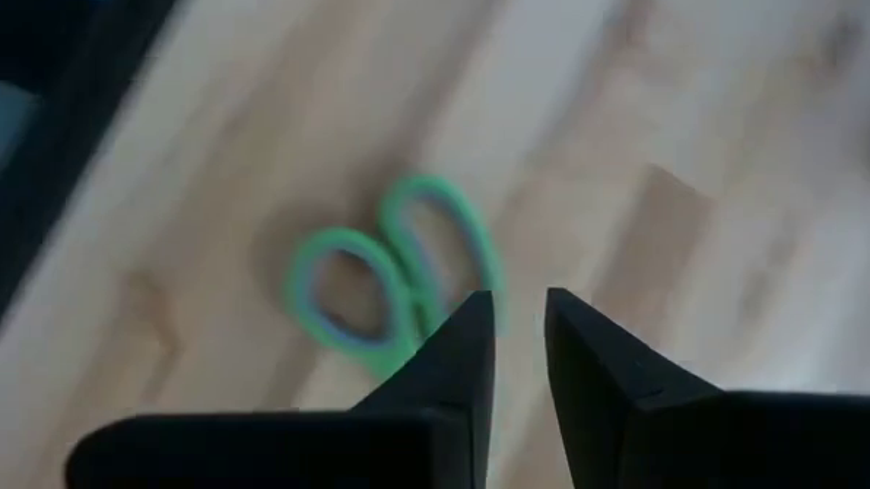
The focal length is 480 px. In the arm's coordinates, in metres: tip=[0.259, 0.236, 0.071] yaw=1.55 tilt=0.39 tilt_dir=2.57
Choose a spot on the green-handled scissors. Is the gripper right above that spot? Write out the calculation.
Green-handled scissors: pixel (384, 279)
Going straight down, the gripper lands at: (457, 271)
Offset right in the picture: about -0.027 m
Offset up in the picture: about -0.001 m
Picture right, in the arm's axes = (cos(yaw), sin(yaw)) = (cos(1.55), sin(1.55)) = (0.021, 1.000)
Picture up, in the arm's axes = (-sin(yaw), cos(yaw)) = (-1.000, 0.021)
Move = offset right * picture right + offset up * picture up = -0.027 * (0.021, 1.000) + (-0.001) * (-1.000, 0.021) = (0.000, -0.027) m
Goal = tip + move = (0.259, 0.236) + (0.000, -0.027) = (0.259, 0.209) m
Length of the move = sqrt(0.000^2 + (-0.027)^2) = 0.027 m
Lined up (within 0.02 m)? 0.027 >= 0.02, so no
